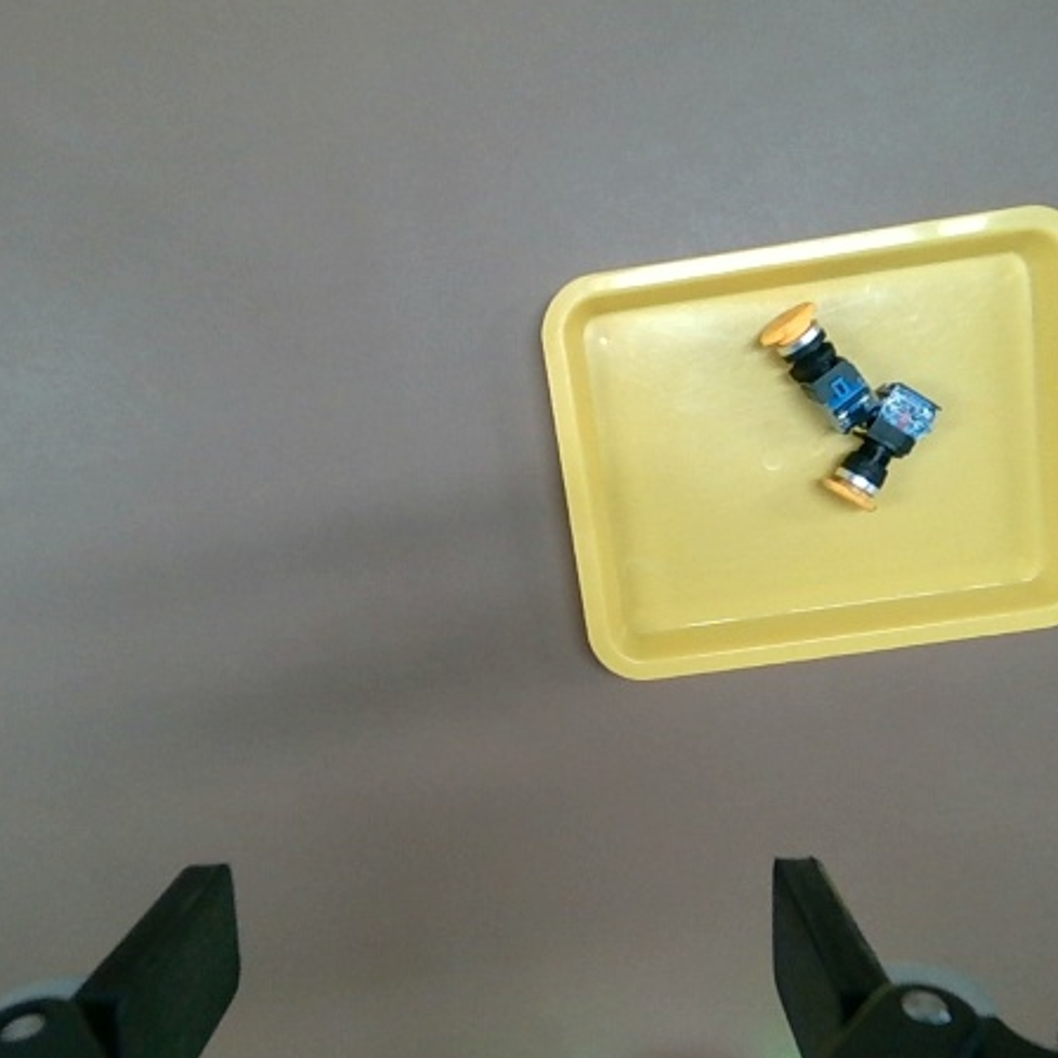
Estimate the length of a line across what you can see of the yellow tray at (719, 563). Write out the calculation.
True size ~ 26.2 cm
Edge pixels: (807, 242), (869, 649)
Size in the image = sqrt((869 - 807)**2 + (649 - 242)**2) = 412 px
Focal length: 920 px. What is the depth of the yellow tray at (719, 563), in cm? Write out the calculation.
Depth = focal length * true size / size in the image = 920 * 26.2 / 412 = 58.5 cm
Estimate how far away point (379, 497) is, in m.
0.619
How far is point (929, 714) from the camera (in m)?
0.634
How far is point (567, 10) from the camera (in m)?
0.549
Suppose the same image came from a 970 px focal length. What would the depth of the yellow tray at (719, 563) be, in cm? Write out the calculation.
Depth = focal length * true size / size in the image = 970 * 26.2 / 412 = 61.7 cm
